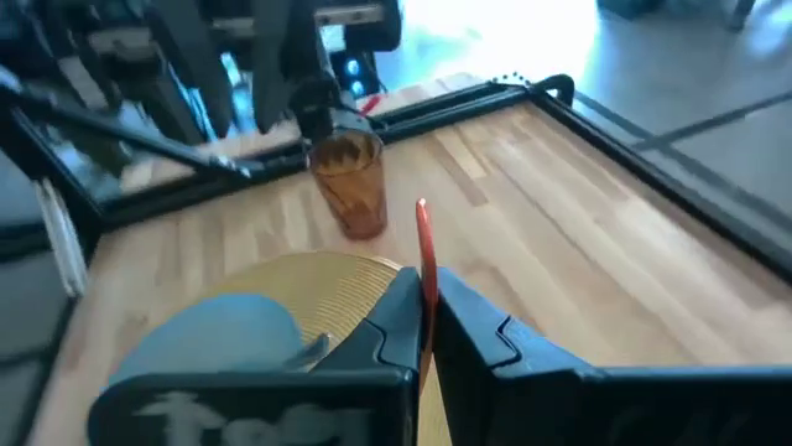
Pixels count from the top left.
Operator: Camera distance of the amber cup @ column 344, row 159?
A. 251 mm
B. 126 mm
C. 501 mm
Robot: C
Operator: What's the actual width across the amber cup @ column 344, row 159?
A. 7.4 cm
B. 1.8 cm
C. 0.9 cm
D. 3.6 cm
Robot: A
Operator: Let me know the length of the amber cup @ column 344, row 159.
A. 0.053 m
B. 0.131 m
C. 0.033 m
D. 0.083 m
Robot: B
